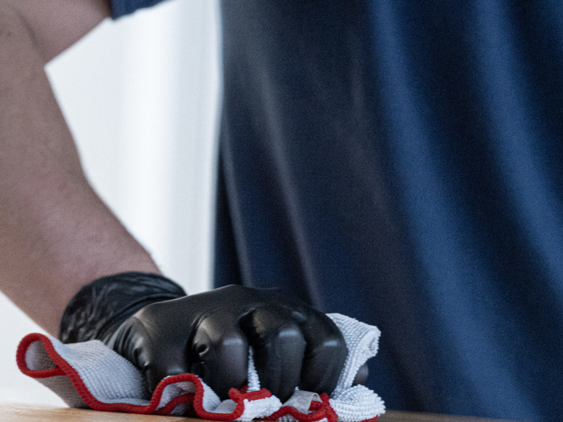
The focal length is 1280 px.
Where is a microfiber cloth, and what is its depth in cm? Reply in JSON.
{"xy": [188, 390], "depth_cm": 64.6}
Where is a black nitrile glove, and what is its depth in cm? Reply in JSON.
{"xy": [208, 334], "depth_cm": 64.2}
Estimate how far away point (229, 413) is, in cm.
63.0
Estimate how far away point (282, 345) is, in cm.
63.9
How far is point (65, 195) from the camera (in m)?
0.891
